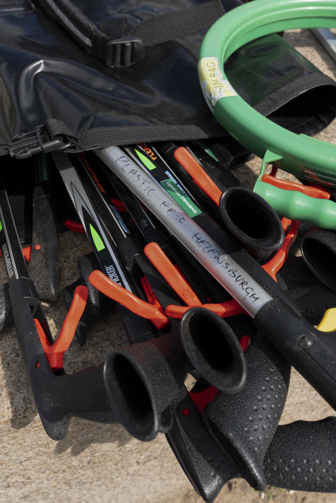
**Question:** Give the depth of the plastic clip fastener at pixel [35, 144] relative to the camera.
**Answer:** Its depth is about 24.3 inches.

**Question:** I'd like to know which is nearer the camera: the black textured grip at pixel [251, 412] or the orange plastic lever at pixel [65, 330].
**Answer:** the black textured grip

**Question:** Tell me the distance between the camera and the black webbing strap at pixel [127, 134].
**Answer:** Roughly 25.3 inches.

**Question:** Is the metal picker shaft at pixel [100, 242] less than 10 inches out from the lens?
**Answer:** nope

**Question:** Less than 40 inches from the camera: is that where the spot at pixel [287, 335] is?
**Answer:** yep

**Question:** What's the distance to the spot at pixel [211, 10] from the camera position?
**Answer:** About 31.7 inches.

